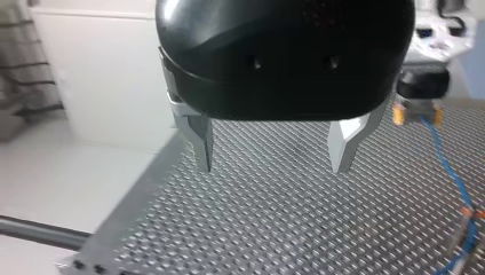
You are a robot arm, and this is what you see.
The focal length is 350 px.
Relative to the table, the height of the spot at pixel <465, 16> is 286 mm.
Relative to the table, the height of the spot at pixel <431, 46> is 257 mm.
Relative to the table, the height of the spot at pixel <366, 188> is 0 mm.
